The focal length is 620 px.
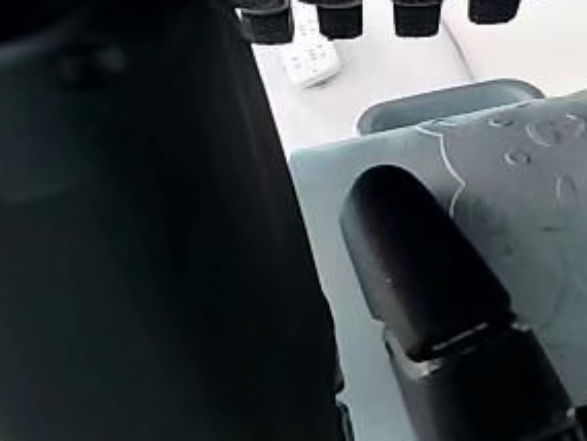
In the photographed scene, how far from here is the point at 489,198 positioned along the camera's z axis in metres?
0.117

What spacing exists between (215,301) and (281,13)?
8.5cm

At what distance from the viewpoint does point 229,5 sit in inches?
2.38

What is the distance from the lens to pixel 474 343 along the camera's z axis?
94 millimetres

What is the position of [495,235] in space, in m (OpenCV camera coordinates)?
(0.038, 0.003, 0.115)

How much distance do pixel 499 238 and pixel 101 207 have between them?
8.4 cm

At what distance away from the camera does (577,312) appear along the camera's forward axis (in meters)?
0.113

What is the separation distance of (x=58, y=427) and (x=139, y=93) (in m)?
0.027

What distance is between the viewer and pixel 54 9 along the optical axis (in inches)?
1.88

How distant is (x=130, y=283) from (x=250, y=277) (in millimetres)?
11

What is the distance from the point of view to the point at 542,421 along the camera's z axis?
0.092m

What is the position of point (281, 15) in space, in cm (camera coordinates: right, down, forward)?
(-0.3, -4.2, 12.6)

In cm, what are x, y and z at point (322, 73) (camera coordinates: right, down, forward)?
(3.7, -18.7, 77.9)

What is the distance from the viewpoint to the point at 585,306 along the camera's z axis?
0.371 ft

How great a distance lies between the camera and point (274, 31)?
0.432 feet

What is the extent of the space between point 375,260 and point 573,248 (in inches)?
1.61

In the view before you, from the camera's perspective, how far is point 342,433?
0.252 ft

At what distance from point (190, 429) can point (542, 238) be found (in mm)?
81
